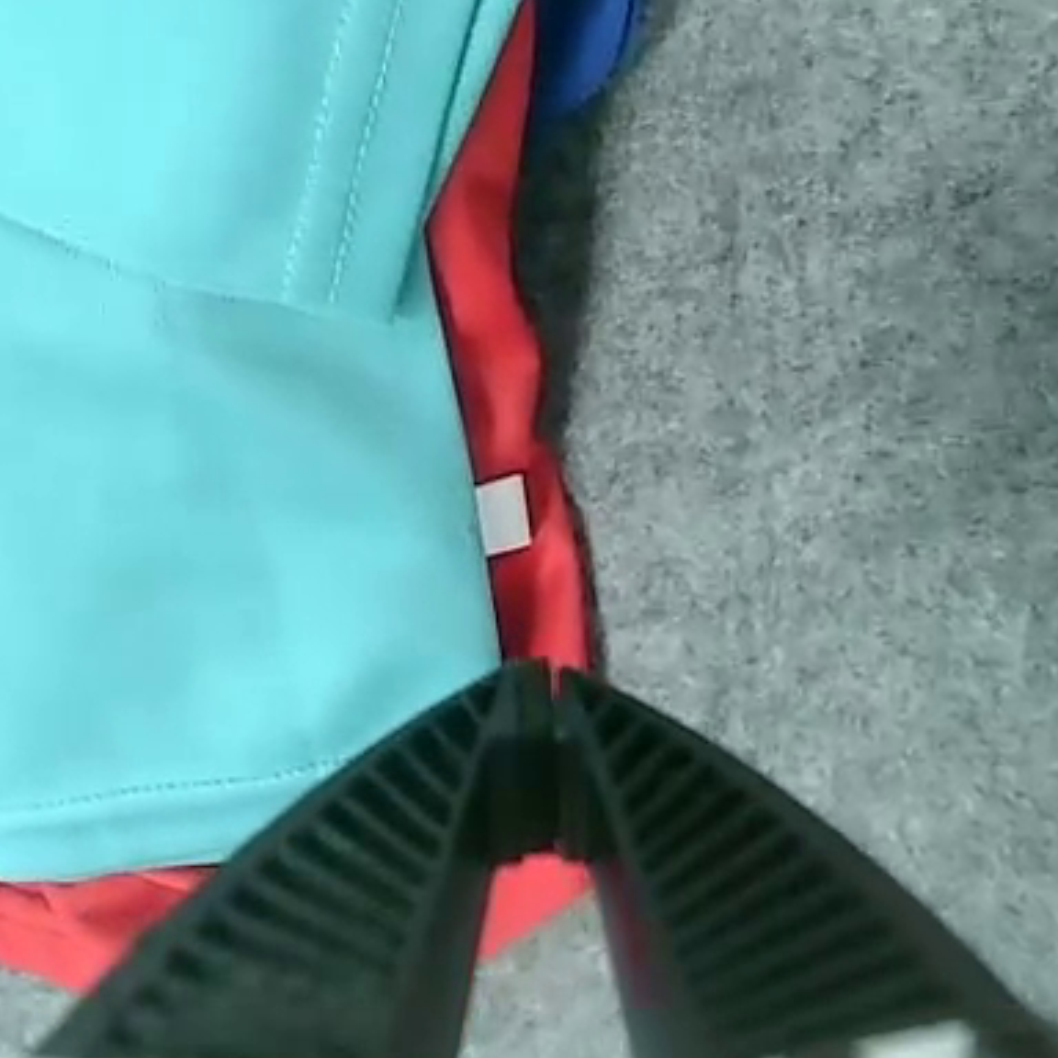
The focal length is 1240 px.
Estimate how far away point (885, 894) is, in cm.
9.4
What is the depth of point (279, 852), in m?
0.099
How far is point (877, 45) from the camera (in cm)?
22.2
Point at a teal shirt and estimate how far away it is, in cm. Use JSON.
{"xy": [111, 106], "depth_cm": 18.2}
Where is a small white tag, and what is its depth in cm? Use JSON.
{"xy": [502, 500], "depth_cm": 22.4}
